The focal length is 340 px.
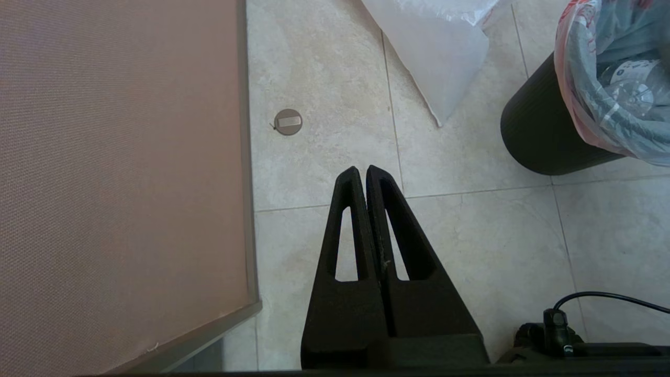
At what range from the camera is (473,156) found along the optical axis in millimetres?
697

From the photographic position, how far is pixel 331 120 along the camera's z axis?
0.708 meters

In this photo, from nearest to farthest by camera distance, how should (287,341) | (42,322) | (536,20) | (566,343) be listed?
(42,322), (566,343), (287,341), (536,20)

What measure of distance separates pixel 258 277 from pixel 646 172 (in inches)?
31.80

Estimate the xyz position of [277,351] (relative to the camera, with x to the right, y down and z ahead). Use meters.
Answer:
(-0.103, 0.286, 0.610)

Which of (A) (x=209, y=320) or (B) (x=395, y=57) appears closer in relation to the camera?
(A) (x=209, y=320)

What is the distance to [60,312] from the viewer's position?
0.233 m

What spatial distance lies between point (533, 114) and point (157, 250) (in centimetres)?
62.3

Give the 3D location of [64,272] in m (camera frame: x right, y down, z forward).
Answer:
(-0.191, 0.057, 0.239)

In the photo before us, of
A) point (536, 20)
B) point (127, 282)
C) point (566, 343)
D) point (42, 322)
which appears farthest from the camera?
point (536, 20)

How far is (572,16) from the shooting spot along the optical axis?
0.446 meters

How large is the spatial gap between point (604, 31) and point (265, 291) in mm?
698

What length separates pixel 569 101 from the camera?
0.463 meters

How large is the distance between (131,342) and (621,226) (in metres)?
0.839

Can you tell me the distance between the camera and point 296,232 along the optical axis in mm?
655

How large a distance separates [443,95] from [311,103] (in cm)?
26.9

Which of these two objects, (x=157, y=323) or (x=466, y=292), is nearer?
(x=157, y=323)

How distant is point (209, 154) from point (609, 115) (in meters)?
0.526

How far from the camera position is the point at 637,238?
2.179 ft

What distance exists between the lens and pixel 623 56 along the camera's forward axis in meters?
0.540

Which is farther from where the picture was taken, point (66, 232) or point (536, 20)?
point (536, 20)

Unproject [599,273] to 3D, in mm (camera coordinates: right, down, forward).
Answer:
(513, 156, 653)

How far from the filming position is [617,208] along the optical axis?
2.218 feet
